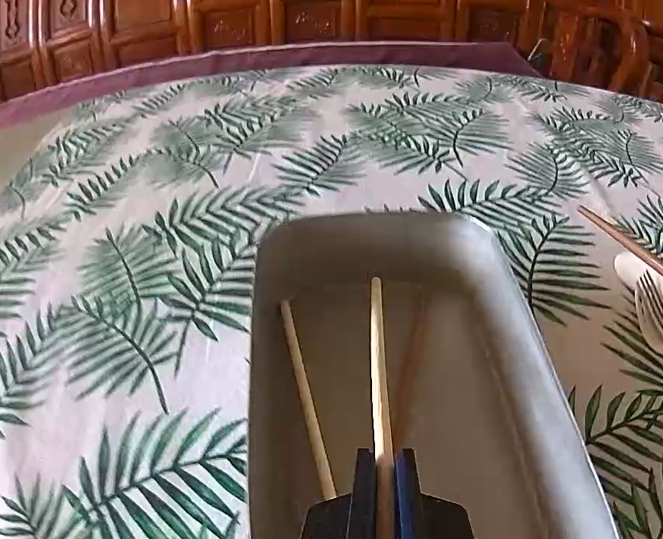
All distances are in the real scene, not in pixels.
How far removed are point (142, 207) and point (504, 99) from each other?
0.43 m

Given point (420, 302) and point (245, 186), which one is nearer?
point (420, 302)

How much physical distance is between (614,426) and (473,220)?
0.14 m

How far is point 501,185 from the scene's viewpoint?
1.228 ft

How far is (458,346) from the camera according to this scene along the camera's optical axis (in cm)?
24.5

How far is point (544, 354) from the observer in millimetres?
174

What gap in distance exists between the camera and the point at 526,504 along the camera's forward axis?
177 mm

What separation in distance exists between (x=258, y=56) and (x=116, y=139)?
684 mm

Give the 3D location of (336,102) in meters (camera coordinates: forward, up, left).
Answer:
(0.509, 0.191, -0.001)

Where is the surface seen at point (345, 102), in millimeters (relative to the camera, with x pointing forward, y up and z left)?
(509, 191, -12)

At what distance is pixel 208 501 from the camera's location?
18.7 centimetres

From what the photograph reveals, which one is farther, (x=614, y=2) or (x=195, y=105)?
(x=614, y=2)

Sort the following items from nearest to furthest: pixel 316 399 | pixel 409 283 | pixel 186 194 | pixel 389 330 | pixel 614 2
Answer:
pixel 316 399
pixel 389 330
pixel 409 283
pixel 186 194
pixel 614 2

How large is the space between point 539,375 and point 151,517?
0.19m

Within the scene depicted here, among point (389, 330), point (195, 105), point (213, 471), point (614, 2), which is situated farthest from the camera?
point (614, 2)

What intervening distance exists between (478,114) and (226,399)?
1.376 feet

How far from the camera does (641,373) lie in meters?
0.23

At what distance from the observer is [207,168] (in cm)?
40.6

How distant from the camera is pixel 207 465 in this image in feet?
0.66

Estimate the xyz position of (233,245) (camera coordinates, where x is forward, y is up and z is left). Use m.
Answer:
(0.321, 0.017, 0.068)

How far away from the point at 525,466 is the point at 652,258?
0.607 feet

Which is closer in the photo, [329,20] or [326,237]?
[326,237]

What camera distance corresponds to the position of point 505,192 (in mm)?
366
